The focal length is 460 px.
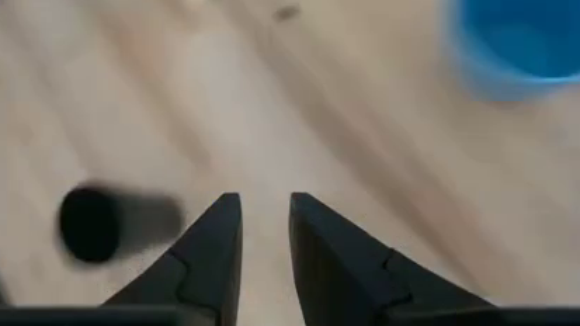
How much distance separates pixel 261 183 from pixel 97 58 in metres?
0.269

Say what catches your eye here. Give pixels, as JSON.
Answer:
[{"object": "light-blue cup", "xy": [548, 4]}]

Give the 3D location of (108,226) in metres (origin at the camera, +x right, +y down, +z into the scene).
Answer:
(-0.160, 0.057, 0.389)

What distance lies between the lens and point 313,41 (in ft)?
1.579

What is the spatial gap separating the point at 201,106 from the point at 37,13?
0.294 meters

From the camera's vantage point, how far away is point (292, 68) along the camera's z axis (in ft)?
1.587

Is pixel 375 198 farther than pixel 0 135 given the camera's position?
No

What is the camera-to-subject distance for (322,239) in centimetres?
8.3

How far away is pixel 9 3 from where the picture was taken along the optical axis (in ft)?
1.934

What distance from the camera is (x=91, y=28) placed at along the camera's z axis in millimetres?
549

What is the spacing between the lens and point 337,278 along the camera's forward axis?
0.077 metres

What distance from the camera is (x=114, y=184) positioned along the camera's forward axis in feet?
1.696

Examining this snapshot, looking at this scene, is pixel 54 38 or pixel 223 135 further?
pixel 54 38

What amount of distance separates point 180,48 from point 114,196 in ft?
0.673

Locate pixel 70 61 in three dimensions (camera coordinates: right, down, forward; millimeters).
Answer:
(-284, -131, 552)

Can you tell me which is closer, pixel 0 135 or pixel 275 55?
pixel 275 55

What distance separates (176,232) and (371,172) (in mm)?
216

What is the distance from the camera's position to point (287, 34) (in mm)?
489
